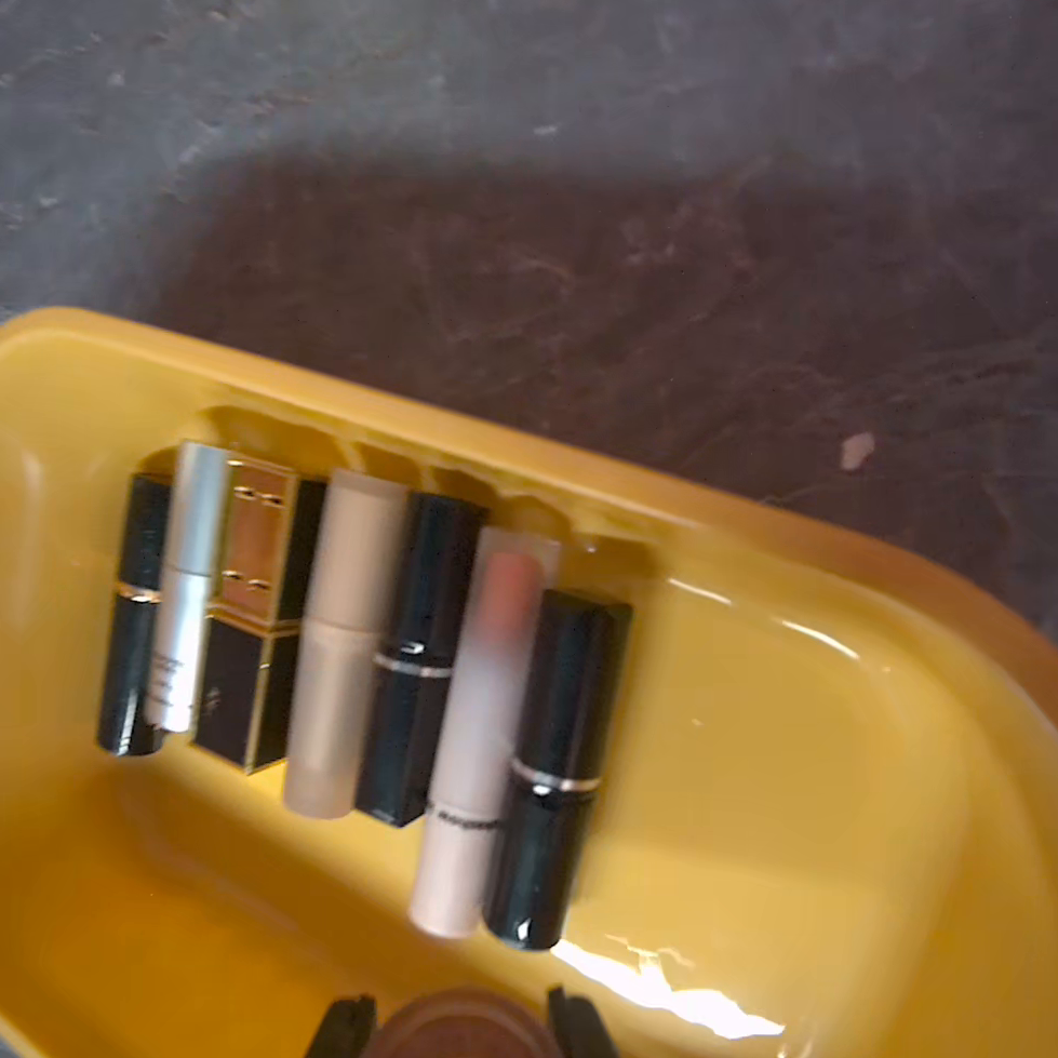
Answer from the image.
Q: how wide the lipstick at 553,787 is? In cm, please.
A: I'd put it at 2.0 cm.
Q: Give your best guess for how wide the small black cap at 583,629 is. In cm, please.
A: 1.8 cm, roughly.
Q: What is the direct line distance between the pale pink tube at 518,561 and the small black cap at 583,629? In cm, please.
A: About 2.2 cm apart.
